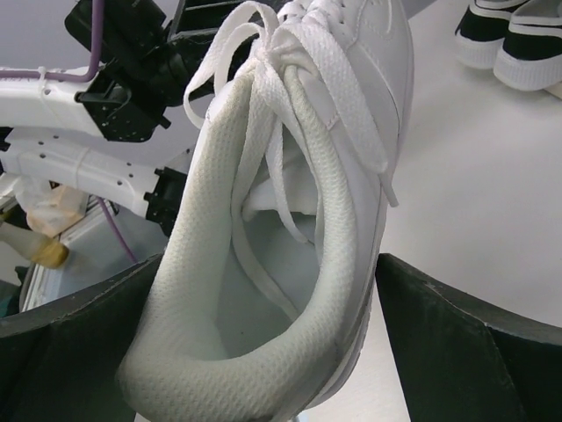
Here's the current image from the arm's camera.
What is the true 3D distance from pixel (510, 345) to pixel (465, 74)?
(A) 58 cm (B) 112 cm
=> (A) 58 cm
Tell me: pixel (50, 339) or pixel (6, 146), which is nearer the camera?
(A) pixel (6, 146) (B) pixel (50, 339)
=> (B) pixel (50, 339)
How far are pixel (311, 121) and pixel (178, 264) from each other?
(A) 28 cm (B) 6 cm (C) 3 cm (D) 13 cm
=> (B) 6 cm
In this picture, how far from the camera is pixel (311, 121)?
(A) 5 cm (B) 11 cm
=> (B) 11 cm
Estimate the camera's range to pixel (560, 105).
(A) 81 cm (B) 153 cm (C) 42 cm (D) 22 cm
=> (C) 42 cm
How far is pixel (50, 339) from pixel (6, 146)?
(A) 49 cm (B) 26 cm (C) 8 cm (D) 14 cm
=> (A) 49 cm
